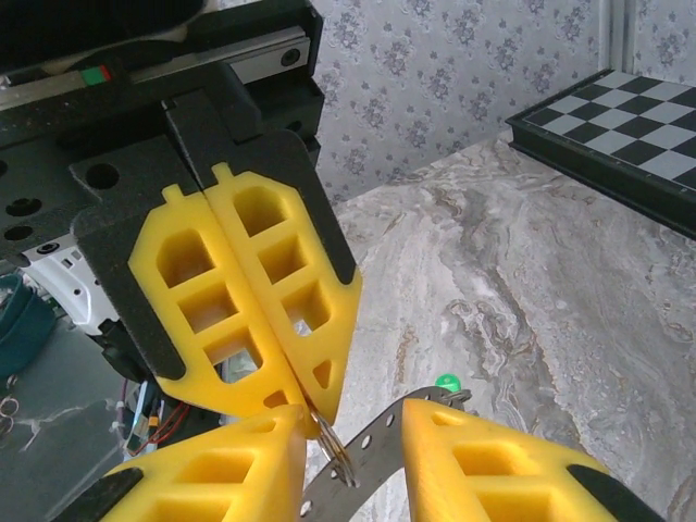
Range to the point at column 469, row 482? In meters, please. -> around 0.060 meters
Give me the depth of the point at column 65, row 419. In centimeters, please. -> around 55.3 centimeters
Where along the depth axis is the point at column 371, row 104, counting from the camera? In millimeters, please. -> around 681 millimeters
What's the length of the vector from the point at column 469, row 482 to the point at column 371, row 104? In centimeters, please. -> around 68.3 centimeters
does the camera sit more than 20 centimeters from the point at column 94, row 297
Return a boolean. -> true
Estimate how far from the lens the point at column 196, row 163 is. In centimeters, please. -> around 9.1 centimeters
